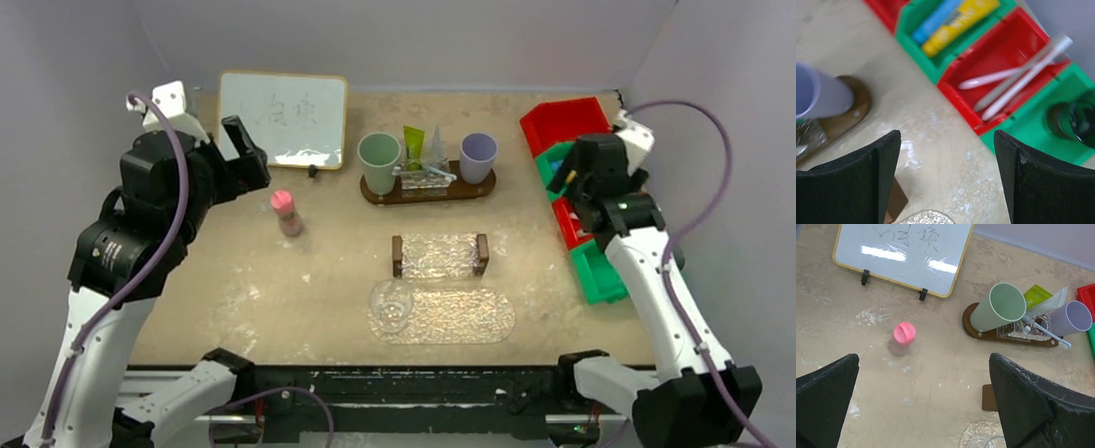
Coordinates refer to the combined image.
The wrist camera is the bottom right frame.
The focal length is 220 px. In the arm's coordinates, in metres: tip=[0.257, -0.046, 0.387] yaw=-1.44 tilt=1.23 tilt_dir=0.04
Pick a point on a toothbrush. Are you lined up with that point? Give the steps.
Toothbrush: pixel (1047, 334)
Where the gripper would land if it went straight down: (886, 393)
Offset right in the picture ≈ 0.347 m
Offset up in the picture ≈ 0.129 m
Picture right, in the arm's axes = (cos(yaw), sin(yaw)) = (cos(-1.44), sin(-1.44)) = (0.130, -0.991)
Picture up, in the arm's axes = (-sin(yaw), cos(yaw)) = (0.991, 0.130)
Move = offset right * picture right + offset up * picture up = 0.347 * (0.130, -0.991) + 0.129 * (0.991, 0.130) = (0.173, -0.327) m
Target = tip + move = (0.257, -0.046) + (0.173, -0.327) = (0.430, -0.373) m
Distance to move = sqrt(0.173^2 + (-0.327)^2) = 0.370 m
Lined up (within 0.02 m)? 0.370 >= 0.02, so no
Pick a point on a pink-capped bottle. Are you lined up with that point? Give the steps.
Pink-capped bottle: pixel (903, 338)
Where the gripper would land if it went straight down: (886, 393)
Offset right in the picture ≈ 0.015 m
Offset up in the picture ≈ 0.089 m
Picture right, in the arm's axes = (cos(yaw), sin(yaw)) = (cos(-1.44), sin(-1.44)) = (0.130, -0.991)
Picture up, in the arm's axes = (-sin(yaw), cos(yaw)) = (0.991, 0.130)
Move = offset right * picture right + offset up * picture up = 0.015 * (0.130, -0.991) + 0.089 * (0.991, 0.130) = (0.090, -0.003) m
Target = tip + move = (0.257, -0.046) + (0.090, -0.003) = (0.347, -0.049) m
Distance to move = sqrt(0.090^2 + (-0.003)^2) = 0.090 m
Lined up (within 0.02 m)? 0.090 >= 0.02, so no
